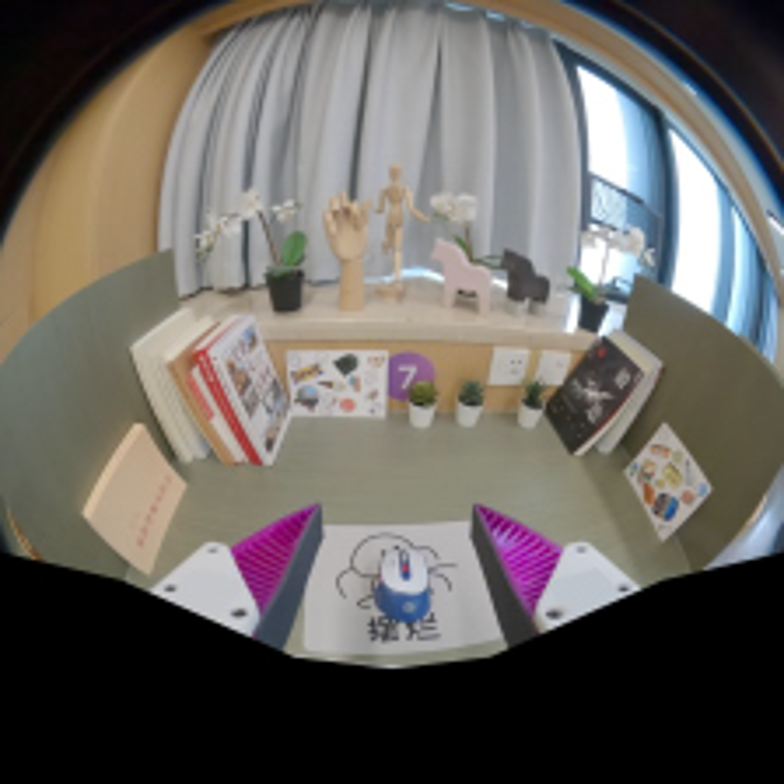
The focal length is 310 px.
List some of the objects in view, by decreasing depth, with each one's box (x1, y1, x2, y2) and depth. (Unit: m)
- small potted succulent: [455, 382, 483, 427]; 0.638 m
- white paper with drawing: [287, 350, 388, 416]; 0.632 m
- small potted succulent: [518, 382, 546, 427]; 0.626 m
- small potted succulent: [410, 382, 438, 427]; 0.623 m
- pink horse figurine: [430, 238, 490, 315]; 0.619 m
- black horse figurine: [500, 248, 550, 304]; 0.612 m
- potted white orchid: [430, 192, 500, 266]; 0.594 m
- wooden mannequin figure: [374, 164, 430, 298]; 0.592 m
- potted white orchid: [567, 228, 654, 332]; 0.591 m
- potted white orchid: [196, 189, 308, 312]; 0.574 m
- black book: [546, 336, 644, 455]; 0.555 m
- wooden hand model: [322, 192, 371, 312]; 0.525 m
- red and white book: [192, 315, 290, 466]; 0.458 m
- red and white book: [189, 368, 248, 462]; 0.440 m
- beige book: [164, 318, 238, 466]; 0.411 m
- blue and white computer mouse: [374, 546, 430, 623]; 0.323 m
- white paper with drawing: [304, 522, 500, 654]; 0.310 m

